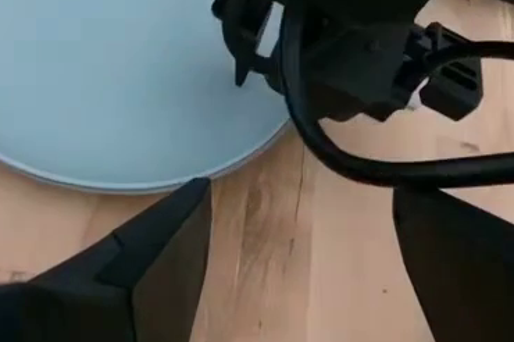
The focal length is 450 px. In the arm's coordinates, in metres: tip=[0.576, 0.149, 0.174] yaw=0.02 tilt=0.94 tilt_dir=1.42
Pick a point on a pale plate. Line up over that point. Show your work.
Pale plate: pixel (52, 28)
Going straight down, the gripper lands at: (209, 306)
Error right in the image: about -0.118 m
Error up in the image: about 0.164 m
Image right, in the arm's axes = (cos(yaw), sin(yaw)) = (cos(0.02), sin(0.02)) = (1.000, 0.020)
Image up, in the arm's axes = (-sin(yaw), cos(yaw)) = (-0.020, 1.000)
Move = error right * image right + error up * image up = -0.118 * (1.000, 0.020) + 0.164 * (-0.020, 1.000) = (-0.121, 0.162) m
Target = tip + move = (0.576, 0.149) + (-0.121, 0.162) = (0.455, 0.311) m
Length of the move = sqrt((-0.121)^2 + 0.162^2) = 0.202 m
Lined up before the move (within 0.02 m)? 0.202 >= 0.02, so no
